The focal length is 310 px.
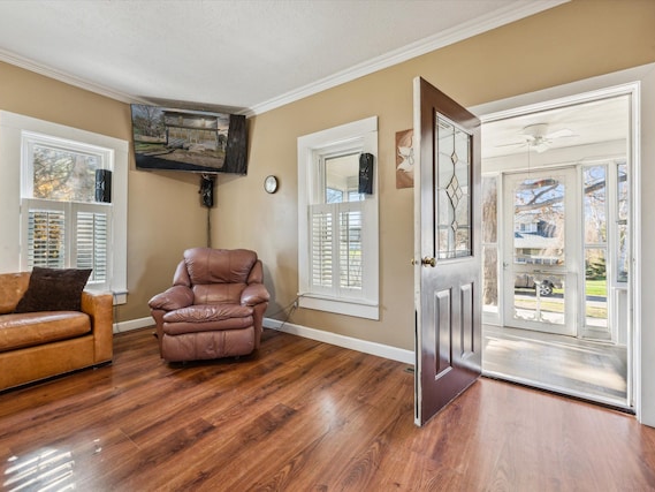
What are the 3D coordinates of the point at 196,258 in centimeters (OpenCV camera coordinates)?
(-144, 14, 337)

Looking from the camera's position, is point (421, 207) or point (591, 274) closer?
point (421, 207)

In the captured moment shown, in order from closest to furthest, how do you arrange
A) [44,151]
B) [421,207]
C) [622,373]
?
[421,207] → [622,373] → [44,151]

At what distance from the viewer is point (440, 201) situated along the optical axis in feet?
6.47

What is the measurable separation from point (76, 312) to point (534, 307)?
15.9 feet

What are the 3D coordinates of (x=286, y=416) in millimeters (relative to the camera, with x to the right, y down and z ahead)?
(-249, 1030, 1852)

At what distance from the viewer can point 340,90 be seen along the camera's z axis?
3.08 meters

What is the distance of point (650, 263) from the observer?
66.6 inches

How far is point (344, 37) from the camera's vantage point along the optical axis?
2463mm

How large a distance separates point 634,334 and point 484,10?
2.34m

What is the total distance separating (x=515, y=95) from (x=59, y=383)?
393 cm

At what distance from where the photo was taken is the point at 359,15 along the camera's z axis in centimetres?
222

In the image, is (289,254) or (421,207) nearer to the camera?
(421,207)

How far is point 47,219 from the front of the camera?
3.04 meters

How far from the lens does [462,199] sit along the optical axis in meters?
2.21

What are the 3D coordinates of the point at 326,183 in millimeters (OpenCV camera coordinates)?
(-11, -698, 3440)

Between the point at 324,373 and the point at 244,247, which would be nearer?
the point at 324,373

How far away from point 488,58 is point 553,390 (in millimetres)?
2425

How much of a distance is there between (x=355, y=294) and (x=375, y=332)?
41 cm

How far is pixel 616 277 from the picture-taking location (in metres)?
3.34

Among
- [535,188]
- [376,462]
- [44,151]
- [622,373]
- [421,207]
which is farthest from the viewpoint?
[535,188]

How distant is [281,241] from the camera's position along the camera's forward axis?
3631 millimetres

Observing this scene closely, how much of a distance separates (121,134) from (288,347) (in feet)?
10.0
